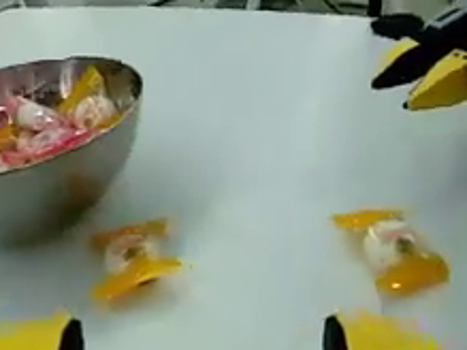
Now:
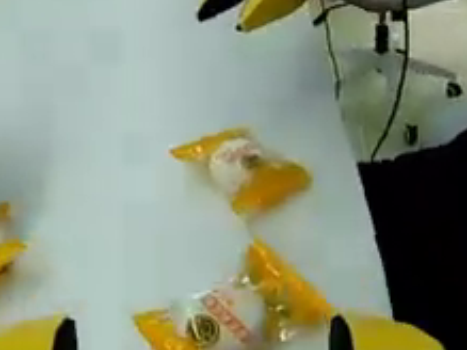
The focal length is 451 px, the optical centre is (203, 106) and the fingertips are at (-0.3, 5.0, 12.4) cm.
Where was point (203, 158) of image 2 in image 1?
[359, 231]
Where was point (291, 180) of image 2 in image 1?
[432, 270]
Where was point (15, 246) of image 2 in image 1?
[169, 265]
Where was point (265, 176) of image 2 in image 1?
[412, 262]
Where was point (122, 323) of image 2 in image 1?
out of view
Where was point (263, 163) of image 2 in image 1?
[413, 250]
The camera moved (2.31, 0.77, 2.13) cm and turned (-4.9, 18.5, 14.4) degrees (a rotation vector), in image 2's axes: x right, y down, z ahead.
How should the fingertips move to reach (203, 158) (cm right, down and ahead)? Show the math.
In image 1: (359, 231)
Lens distortion: too large to triangulate
Estimated depth ≈ 26.5 cm
Right of the camera = (x − centre x) × depth ÷ focal length = (203 − 203) × 26.5 ÷ 451 = 0.0 cm
Down from the camera = (y − centre y) × depth ÷ focal length = (158 − 106) × 26.5 ÷ 451 = 3.1 cm
Offset = (right, down, depth) − fingertips = (0.0, 3.1, 26.5) − (-0.3, 5.0, 12.4) = (0.3, -1.9, 14.1) cm
Is that point where the fingertips would close? no
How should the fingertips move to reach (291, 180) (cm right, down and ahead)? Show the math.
In image 1: (432, 270)
Lens distortion: too large to triangulate
Estimated depth ≈ 24.2 cm
Right of the camera = (x − centre x) × depth ÷ focal length = (291 − 203) × 24.2 ÷ 451 = 4.7 cm
Down from the camera = (y − centre y) × depth ÷ focal length = (180 − 106) × 24.2 ÷ 451 = 4.0 cm
Offset = (right, down, depth) − fingertips = (4.7, 4.0, 24.2) − (-0.3, 5.0, 12.4) = (5.0, -1.0, 11.8) cm
Is that point where the fingertips would close? no
